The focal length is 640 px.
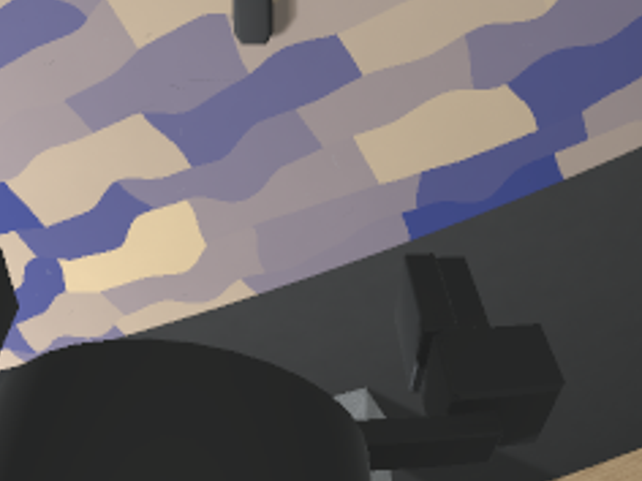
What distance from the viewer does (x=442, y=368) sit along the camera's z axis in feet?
0.407

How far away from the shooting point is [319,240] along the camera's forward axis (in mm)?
371

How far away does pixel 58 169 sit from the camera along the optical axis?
1.122 feet

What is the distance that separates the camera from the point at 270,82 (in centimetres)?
30.9

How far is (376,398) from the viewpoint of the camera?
166.9 cm

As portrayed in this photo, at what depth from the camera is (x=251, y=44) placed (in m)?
0.289

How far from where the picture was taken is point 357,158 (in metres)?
0.337
